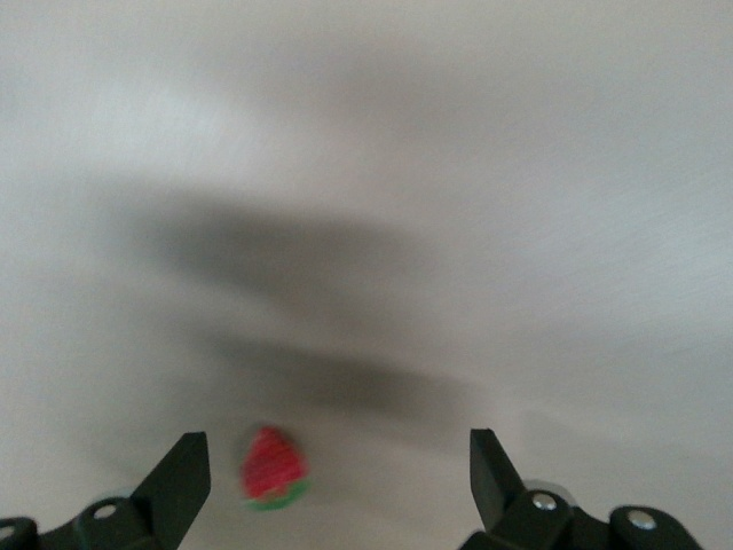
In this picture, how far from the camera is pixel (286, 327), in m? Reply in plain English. From the lens, pixel (286, 327) is about 0.219 meters away.
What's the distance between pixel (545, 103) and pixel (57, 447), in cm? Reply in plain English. The estimated distance from pixel (57, 447) to pixel (545, 103) is 31.3 centimeters.
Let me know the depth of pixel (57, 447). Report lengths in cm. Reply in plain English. The camera is separated from pixel (57, 447) by 25.2 centimeters.
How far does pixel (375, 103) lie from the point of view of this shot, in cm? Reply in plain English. Pixel (375, 103) appears at a camera distance of 20.3 centimeters.
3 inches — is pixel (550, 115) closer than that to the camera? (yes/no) No.
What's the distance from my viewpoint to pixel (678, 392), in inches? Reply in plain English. The range from the camera to pixel (678, 392) is 7.3 inches.
